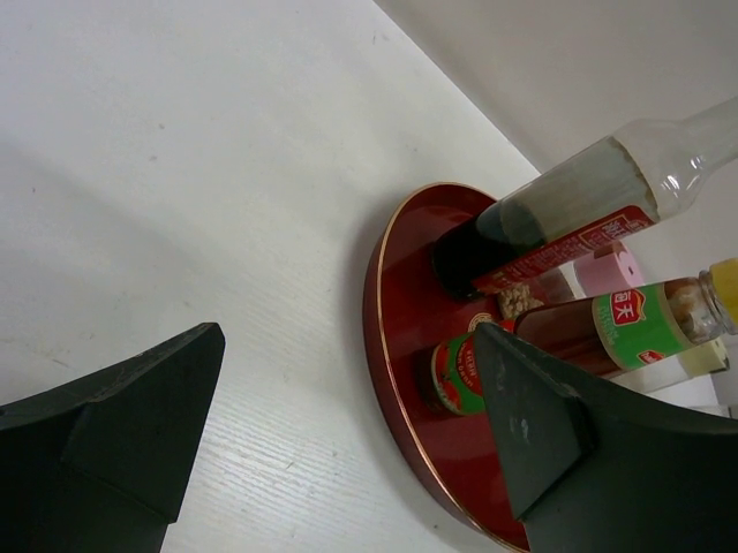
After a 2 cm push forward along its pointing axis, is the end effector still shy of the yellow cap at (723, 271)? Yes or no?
yes
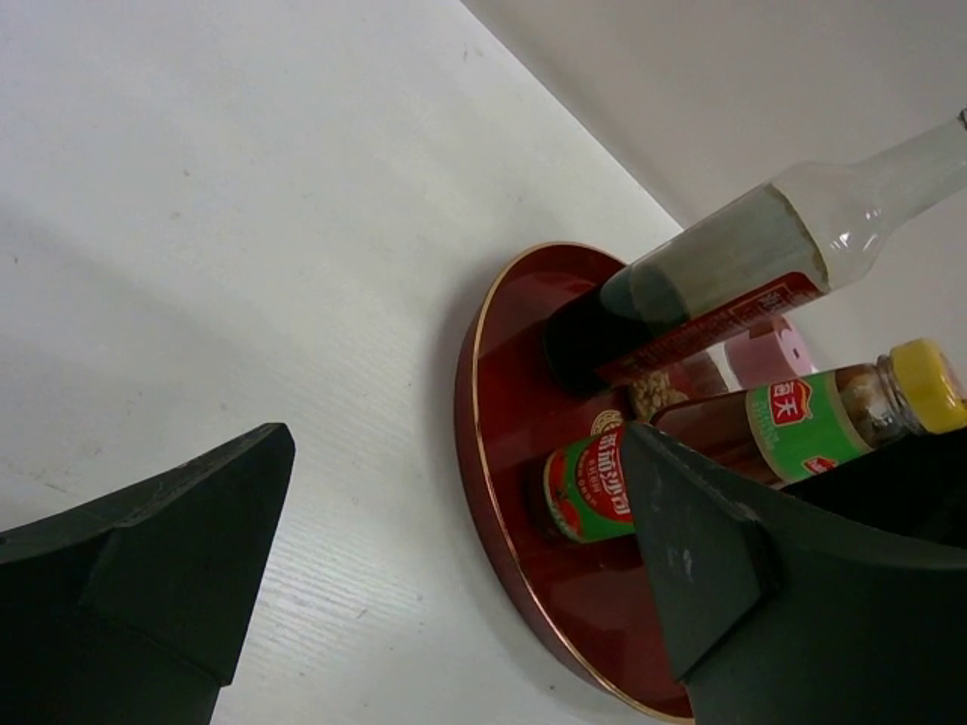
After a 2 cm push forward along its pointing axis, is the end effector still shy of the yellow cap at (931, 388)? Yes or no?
yes
